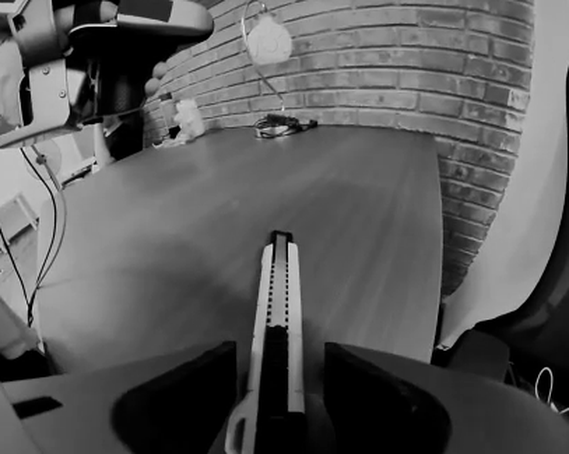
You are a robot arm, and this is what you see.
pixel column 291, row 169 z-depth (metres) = 0.346
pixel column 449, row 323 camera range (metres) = 0.639
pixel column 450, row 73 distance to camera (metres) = 0.402
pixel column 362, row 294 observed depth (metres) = 0.132
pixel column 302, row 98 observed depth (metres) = 0.663
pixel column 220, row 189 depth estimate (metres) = 0.312
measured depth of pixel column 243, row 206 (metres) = 0.256
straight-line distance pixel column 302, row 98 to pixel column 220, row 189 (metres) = 0.542
